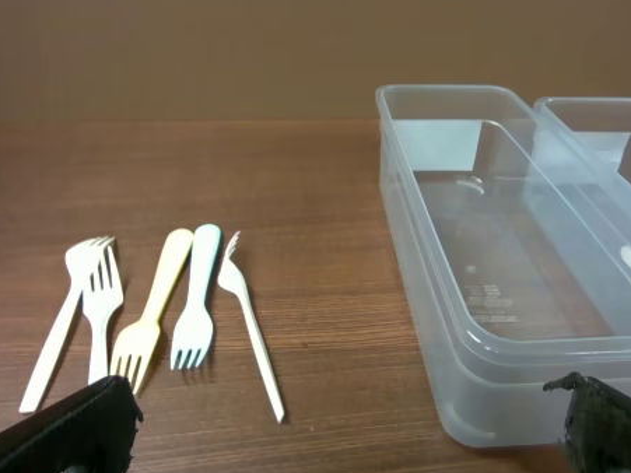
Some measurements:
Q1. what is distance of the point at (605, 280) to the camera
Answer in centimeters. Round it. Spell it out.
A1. thirty centimetres

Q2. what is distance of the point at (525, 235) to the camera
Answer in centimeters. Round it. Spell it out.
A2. forty centimetres

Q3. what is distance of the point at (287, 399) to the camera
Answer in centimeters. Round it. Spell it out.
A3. twenty-seven centimetres

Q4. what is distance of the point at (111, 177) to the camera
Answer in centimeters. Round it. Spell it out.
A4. forty-nine centimetres

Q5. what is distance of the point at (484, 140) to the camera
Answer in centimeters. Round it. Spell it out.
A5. forty-five centimetres

